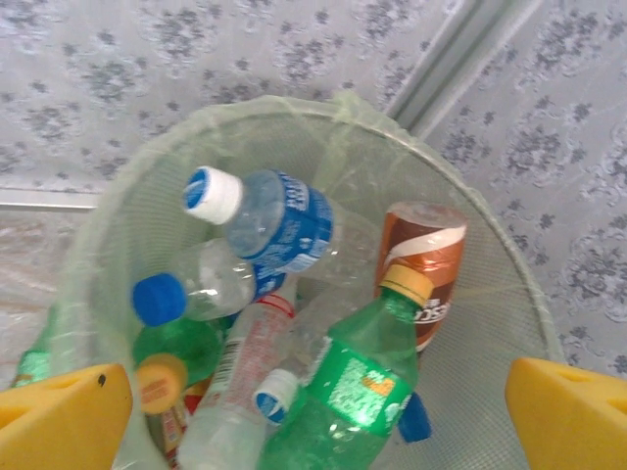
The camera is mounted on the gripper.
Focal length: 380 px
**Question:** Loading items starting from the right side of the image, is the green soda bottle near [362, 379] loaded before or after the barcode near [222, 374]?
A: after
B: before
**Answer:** B: before

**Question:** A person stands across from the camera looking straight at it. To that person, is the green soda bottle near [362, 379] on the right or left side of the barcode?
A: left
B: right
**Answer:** A: left

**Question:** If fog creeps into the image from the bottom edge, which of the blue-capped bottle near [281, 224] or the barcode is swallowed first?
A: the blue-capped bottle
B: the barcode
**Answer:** B: the barcode

